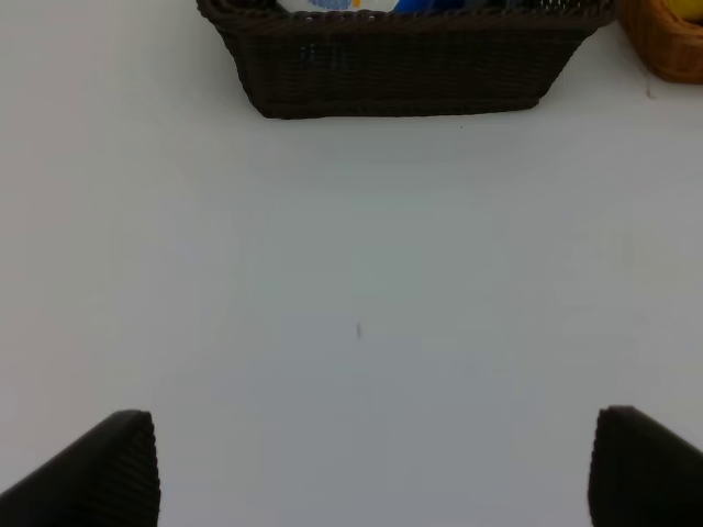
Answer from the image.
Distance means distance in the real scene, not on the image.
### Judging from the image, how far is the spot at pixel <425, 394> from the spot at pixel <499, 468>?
~2.3 inches

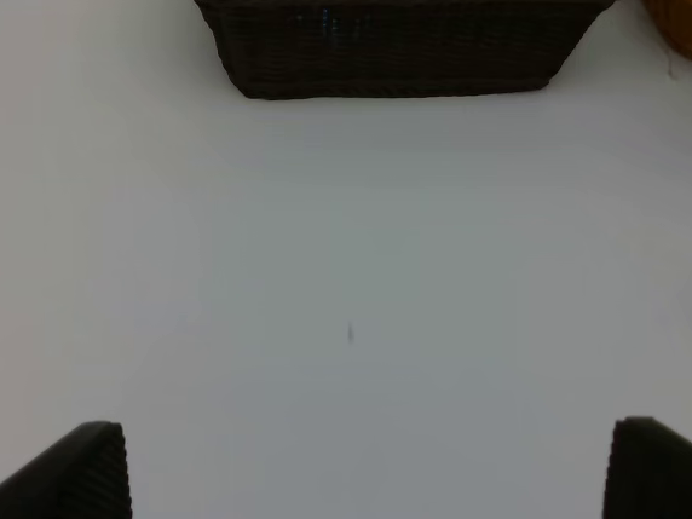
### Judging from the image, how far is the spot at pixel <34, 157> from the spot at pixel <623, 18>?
~18.8 inches

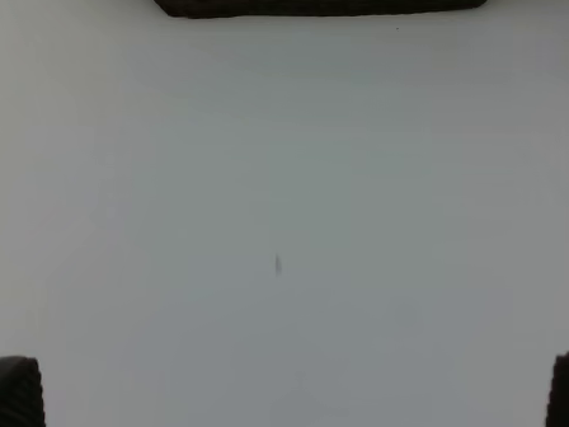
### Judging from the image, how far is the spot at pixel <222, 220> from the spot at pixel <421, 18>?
~8.8 inches

